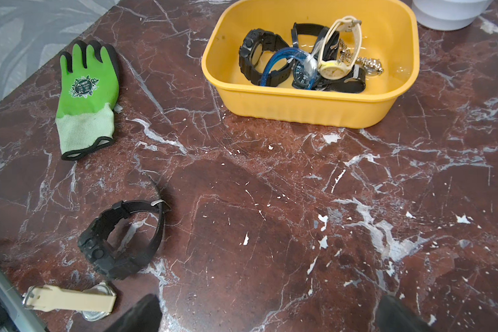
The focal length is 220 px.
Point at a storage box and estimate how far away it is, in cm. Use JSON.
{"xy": [268, 12], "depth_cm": 32.5}
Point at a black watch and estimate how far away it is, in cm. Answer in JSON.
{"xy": [262, 41], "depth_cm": 31.6}
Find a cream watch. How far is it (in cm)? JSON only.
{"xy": [334, 69], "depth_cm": 27.4}
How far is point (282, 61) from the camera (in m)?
0.344
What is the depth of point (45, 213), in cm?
29.1
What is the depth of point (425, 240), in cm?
22.3
